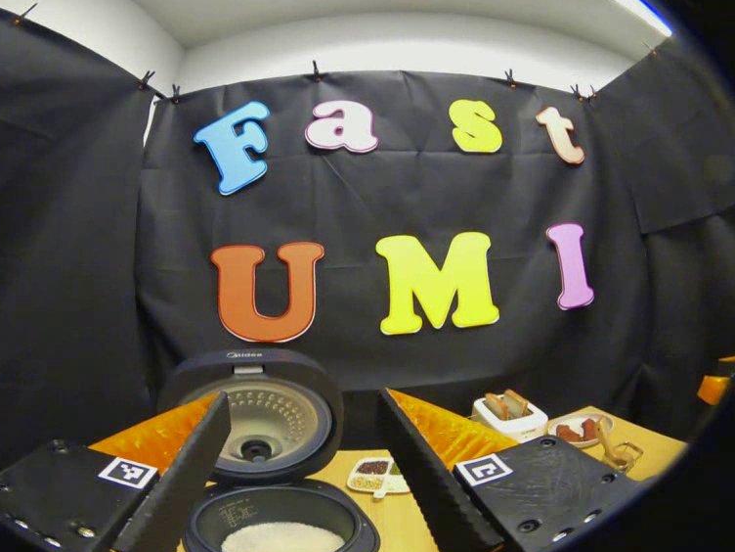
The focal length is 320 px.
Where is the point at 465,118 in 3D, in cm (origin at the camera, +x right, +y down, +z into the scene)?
(35.6, -58.2, 89.1)

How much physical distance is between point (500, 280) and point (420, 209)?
0.321 meters

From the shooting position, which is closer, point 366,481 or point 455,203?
point 366,481

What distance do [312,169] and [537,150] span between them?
0.757 meters

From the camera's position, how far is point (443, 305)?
819 mm

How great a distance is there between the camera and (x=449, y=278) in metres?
0.831

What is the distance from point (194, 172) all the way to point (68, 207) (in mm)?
422

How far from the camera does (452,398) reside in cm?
77.6

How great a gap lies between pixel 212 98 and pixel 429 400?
1.325m

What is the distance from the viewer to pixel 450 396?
77.7 cm

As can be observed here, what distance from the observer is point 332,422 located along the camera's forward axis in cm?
37.2

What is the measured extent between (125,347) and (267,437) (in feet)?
1.975

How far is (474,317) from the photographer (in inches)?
32.09

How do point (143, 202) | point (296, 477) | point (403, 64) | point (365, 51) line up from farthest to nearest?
point (365, 51) → point (403, 64) → point (143, 202) → point (296, 477)

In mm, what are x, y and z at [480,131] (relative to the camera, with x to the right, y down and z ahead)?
(398, -526, 887)

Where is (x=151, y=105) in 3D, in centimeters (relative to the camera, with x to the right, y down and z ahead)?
(-77.1, -72.9, 78.4)

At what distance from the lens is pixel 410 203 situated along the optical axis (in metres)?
0.855

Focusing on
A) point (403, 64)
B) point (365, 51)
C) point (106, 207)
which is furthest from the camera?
point (365, 51)

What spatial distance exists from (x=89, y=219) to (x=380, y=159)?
85.6 cm

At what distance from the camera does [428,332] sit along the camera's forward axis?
810 mm

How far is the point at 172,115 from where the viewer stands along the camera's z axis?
31.71 inches

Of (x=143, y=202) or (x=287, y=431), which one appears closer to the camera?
(x=287, y=431)

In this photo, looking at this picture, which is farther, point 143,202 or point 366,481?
point 143,202
